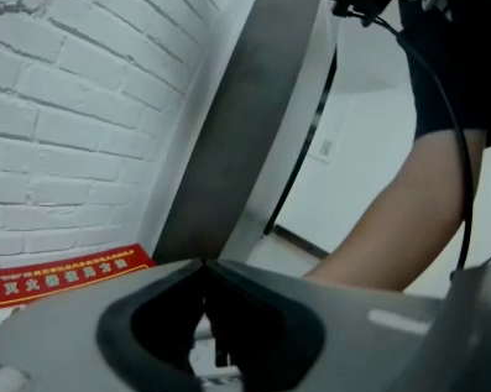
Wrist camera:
nearer the camera, the point at column 69, row 264 or the point at column 174, row 225	The point at column 69, row 264
nearer the camera, the point at column 41, row 259 or the point at column 290, row 16	The point at column 41, row 259
nearer the camera, the point at column 329, row 129 or the point at column 91, row 219	The point at column 91, row 219
the point at column 30, row 267 distance from viewpoint	20.8 centimetres
true distance the point at column 41, row 259 to the point at column 69, row 264	6.7 centimetres
